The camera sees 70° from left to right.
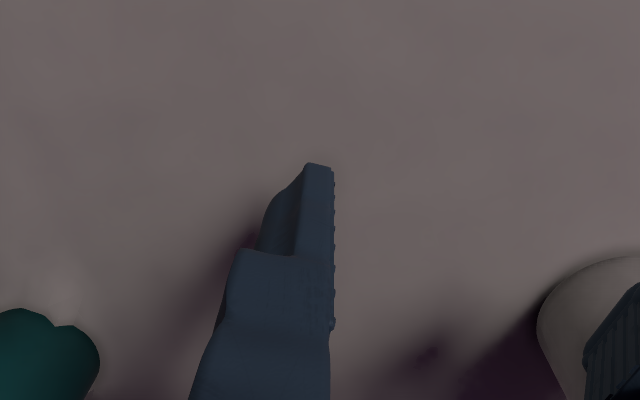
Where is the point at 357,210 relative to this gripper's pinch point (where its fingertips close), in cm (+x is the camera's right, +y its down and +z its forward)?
(1.4, 0.0, 3.0)

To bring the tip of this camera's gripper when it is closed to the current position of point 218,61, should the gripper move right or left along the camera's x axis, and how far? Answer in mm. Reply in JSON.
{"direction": "left", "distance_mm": 36}

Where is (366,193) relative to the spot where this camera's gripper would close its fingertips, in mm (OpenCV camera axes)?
(17, -6, 27)

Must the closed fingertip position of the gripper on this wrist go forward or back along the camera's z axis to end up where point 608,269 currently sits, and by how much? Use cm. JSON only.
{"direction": "forward", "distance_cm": 2.9}

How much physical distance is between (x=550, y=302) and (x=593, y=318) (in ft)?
0.075

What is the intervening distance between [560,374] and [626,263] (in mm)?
51

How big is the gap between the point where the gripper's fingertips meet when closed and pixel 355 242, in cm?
4.2

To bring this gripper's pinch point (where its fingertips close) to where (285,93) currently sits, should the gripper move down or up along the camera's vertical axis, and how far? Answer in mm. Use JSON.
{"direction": "up", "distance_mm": 41}

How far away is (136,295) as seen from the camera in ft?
0.675

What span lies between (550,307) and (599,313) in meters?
0.023

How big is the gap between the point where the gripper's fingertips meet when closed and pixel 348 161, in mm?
29

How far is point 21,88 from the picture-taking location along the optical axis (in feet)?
0.526

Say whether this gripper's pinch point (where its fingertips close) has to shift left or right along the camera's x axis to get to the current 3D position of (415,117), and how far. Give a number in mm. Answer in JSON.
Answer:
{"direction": "right", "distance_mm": 33}

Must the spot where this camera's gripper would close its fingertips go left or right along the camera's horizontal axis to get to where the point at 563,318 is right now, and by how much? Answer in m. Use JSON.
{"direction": "right", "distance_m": 0.095}

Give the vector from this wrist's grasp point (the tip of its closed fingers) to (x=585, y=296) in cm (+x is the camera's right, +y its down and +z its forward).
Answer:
(10.1, 3.4, 2.7)

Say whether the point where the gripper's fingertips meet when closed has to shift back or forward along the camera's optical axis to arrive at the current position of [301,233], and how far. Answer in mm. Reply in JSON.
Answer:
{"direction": "back", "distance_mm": 45}

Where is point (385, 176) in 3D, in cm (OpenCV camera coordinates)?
(2.5, -0.9, 17.4)

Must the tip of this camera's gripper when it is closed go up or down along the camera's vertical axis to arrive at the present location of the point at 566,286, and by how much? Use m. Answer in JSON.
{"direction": "down", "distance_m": 0.032}

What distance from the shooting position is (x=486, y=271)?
0.193 m

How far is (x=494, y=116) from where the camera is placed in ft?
0.530
